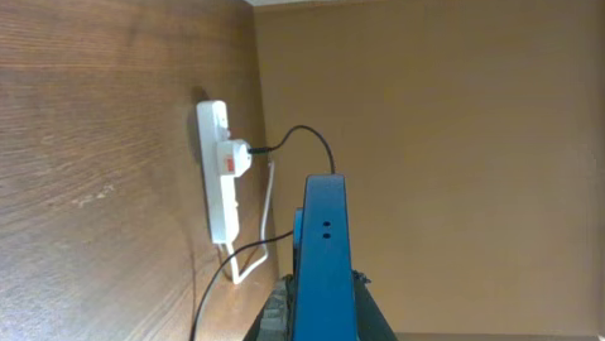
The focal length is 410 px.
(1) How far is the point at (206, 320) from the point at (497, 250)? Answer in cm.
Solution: 69.8 cm
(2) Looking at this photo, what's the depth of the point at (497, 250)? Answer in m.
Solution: 0.948 m
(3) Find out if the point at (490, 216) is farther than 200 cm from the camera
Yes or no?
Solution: no
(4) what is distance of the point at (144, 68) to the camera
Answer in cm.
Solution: 43.5 cm
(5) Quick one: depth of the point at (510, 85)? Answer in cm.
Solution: 86.7 cm
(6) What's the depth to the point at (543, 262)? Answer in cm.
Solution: 93.6 cm
